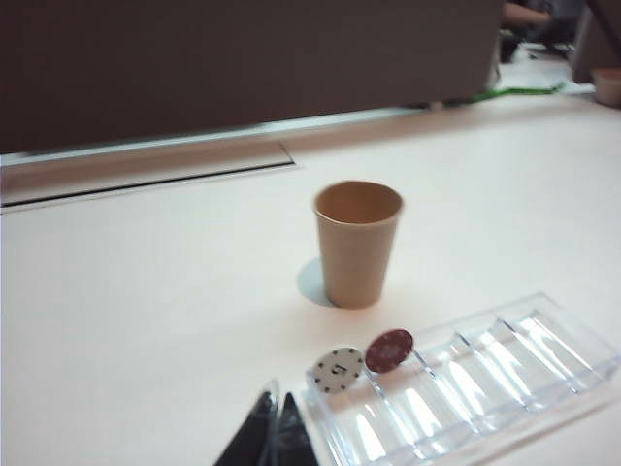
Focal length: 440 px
**Question:** What forward distance along the tool axis separates the fingertips from the tan paper cup near <356, 213>?
1) 0.130 m
2) 0.604 m
3) 0.060 m
4) 0.280 m
**Answer:** 4) 0.280 m

**Question:** Exercise: find the lateral displacement from the fingertips to the tan paper cup near <356, 213>.
1) 0.040 m left
2) 0.040 m right
**Answer:** 2) 0.040 m right

**Question:** In the left-right direction, how far is the dark red chip near <391, 347> from the fingers?
1) 0.058 m left
2) 0.058 m right
**Answer:** 2) 0.058 m right

